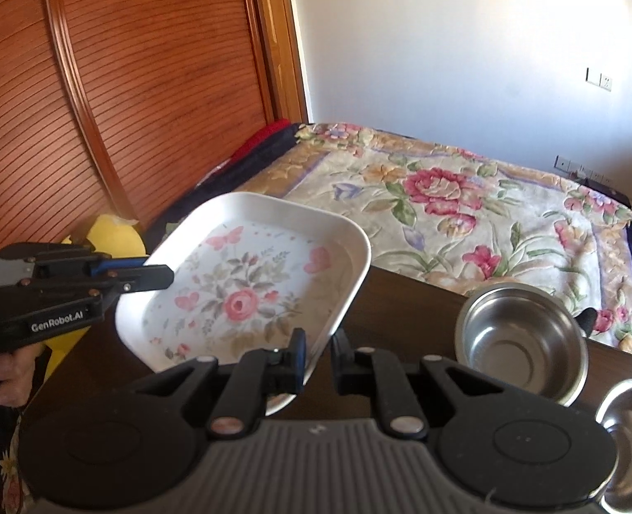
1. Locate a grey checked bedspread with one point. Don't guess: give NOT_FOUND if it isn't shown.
NOT_FOUND
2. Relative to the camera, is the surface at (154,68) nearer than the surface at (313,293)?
no
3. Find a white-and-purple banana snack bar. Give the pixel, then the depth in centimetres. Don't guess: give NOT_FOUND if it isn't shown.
NOT_FOUND
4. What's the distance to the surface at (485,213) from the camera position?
79.2 centimeters
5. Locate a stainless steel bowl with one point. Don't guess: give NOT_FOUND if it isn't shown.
(522,344)
